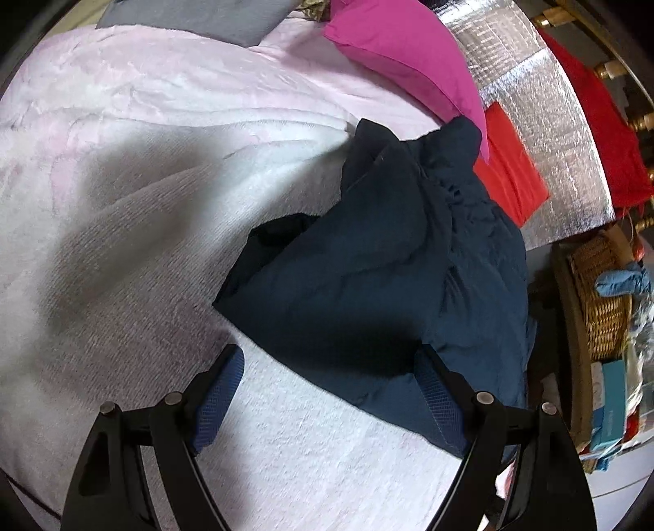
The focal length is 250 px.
**Question:** Work out how far the pale pink-and-white blanket seen at (x=163, y=172) is from the point at (x=213, y=195).
**Answer:** about 32mm

**Question:** Please report the distance between the lens and the point at (x=364, y=105).
**Answer:** about 310mm

**Question:** Work out how far the point at (x=263, y=195) is from the red cloth seen at (x=510, y=167).
**Answer:** about 792mm

**Question:** distance camera the pale pink-and-white blanket seen at (x=163, y=172)
**Answer:** about 99mm

**Question:** Let me know whether the point at (x=306, y=166) is farther from the camera than 90mm. True or false?
**Answer:** true

**Question:** What depth does the camera see the red cloth seen at (x=510, y=167) at?
**Answer:** about 558mm

